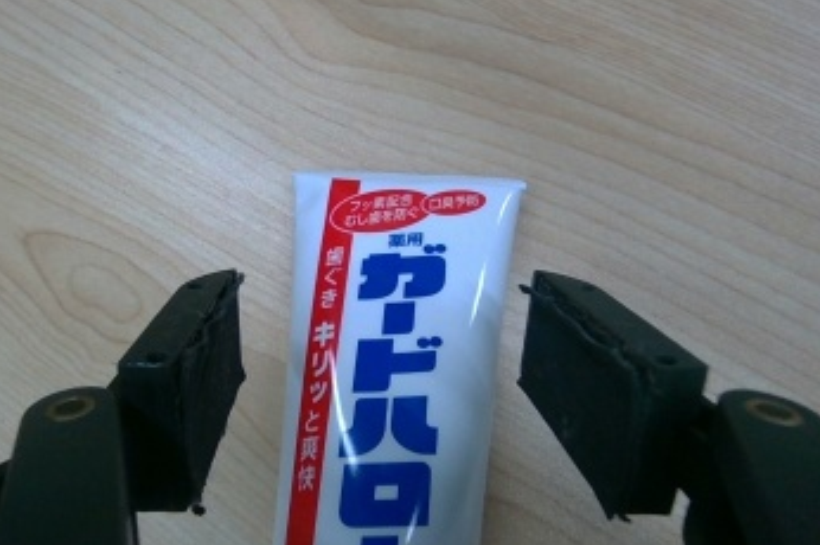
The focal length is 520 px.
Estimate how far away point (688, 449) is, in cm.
6.6
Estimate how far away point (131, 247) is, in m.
0.151
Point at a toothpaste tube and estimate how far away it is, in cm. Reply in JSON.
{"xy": [404, 238], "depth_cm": 12.5}
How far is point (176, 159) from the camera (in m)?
0.156
